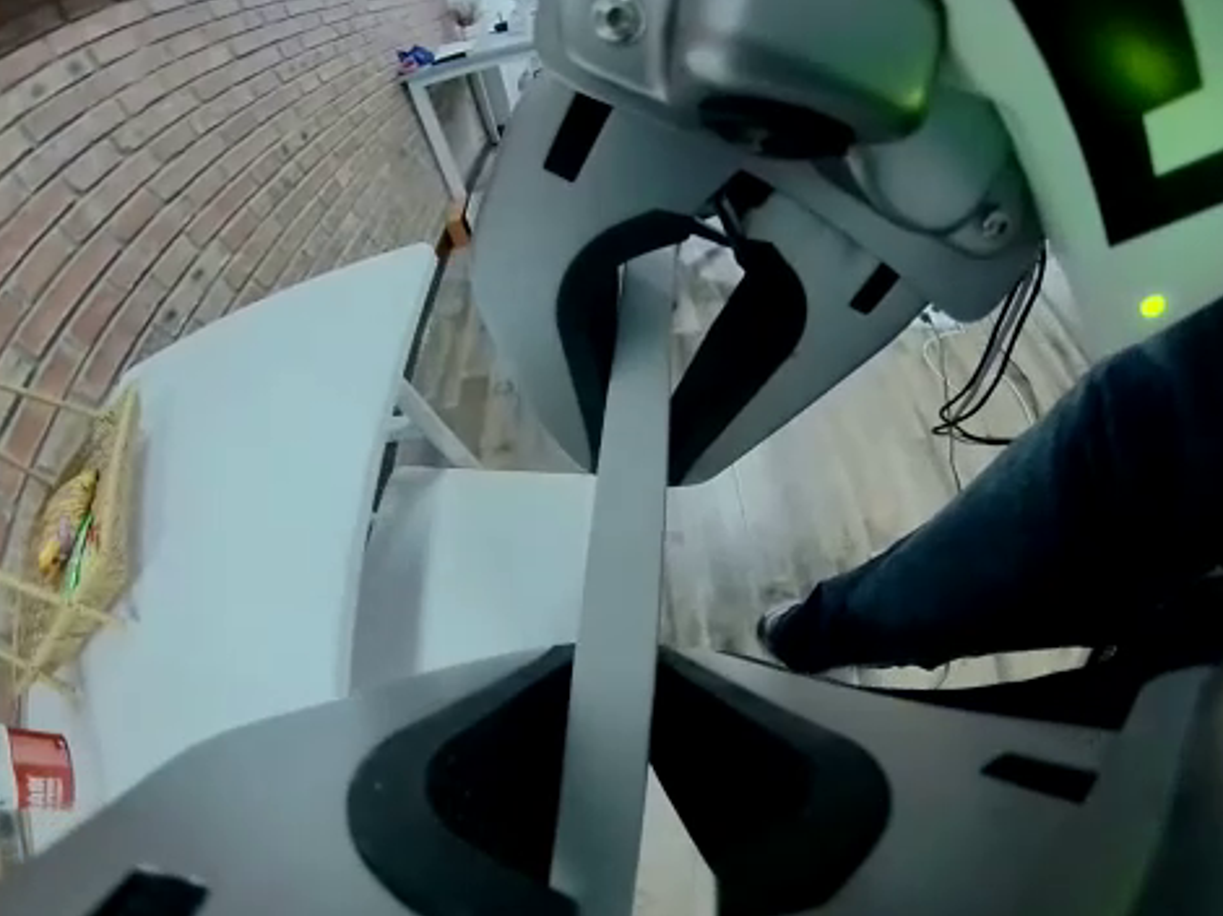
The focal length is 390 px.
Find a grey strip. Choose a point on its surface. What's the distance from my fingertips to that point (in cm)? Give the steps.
Where the fingertips would meet: at (631, 638), depth ≈ 11.0 cm
Grey strip: at (620, 511), depth ≈ 9.9 cm
Forward = object depth - fingertip depth = 9.9 - 11.0 = -1.1 cm
Right of the fingertips ≈ -0.4 cm
Down from the fingertips ≈ -4.0 cm
Total distance = √(forward² + right² + down²) = √((-1.1)² + (-0.4)² + (-4.0)²) = 4.2 cm
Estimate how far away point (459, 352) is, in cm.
131.9
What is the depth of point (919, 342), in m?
1.09
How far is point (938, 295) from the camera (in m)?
0.06
